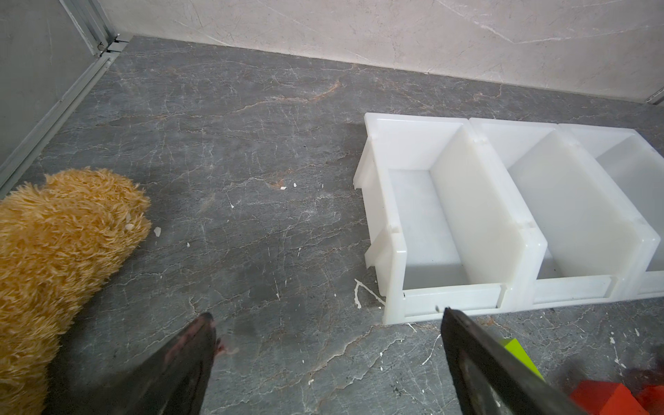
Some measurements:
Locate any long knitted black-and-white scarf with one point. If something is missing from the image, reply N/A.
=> N/A
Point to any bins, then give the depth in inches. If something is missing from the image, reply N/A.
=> x=477, y=214, 9.1 in
